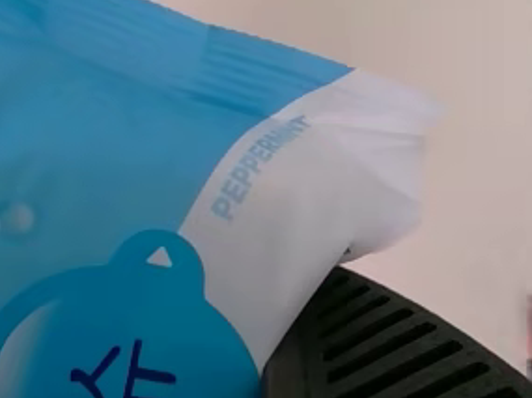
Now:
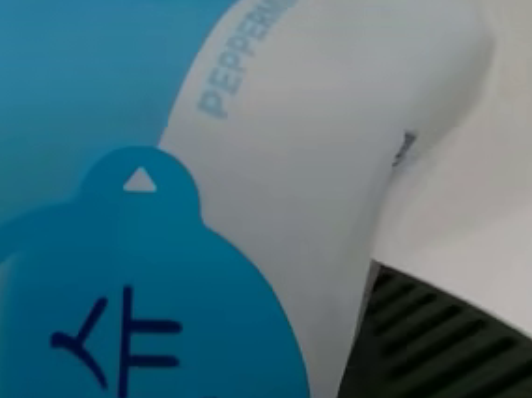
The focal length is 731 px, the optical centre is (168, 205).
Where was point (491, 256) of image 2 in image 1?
out of view
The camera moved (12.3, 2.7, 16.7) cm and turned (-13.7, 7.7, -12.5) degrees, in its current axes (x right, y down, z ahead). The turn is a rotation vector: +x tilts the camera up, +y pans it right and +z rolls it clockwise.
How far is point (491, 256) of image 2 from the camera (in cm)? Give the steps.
Same point in image 1: out of view, so can't triangulate
Depth by eye ≈ 14.7 cm
